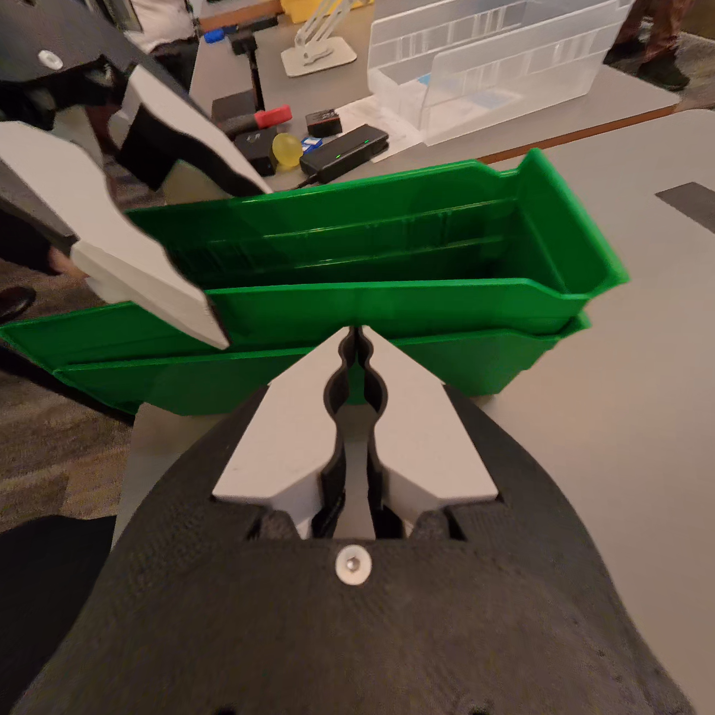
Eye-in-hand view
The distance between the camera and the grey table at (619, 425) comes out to 21 cm.
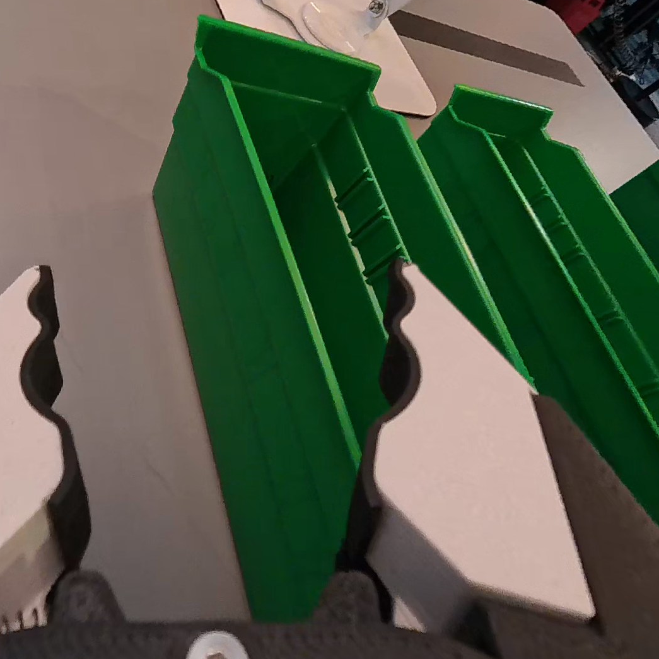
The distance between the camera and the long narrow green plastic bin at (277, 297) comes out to 18 cm.
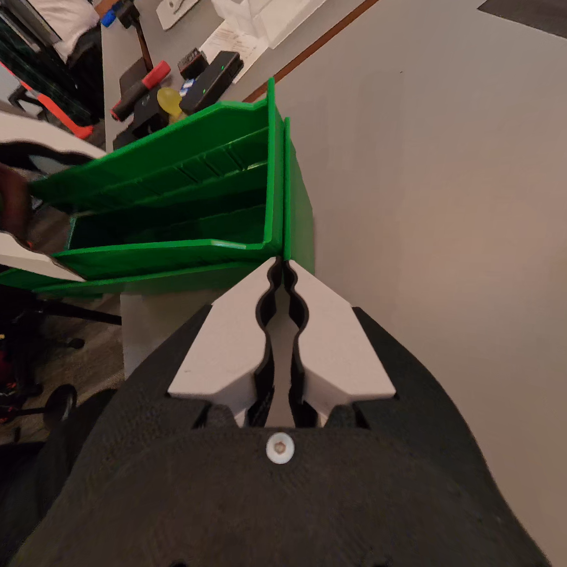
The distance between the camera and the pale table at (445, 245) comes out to 20 cm.
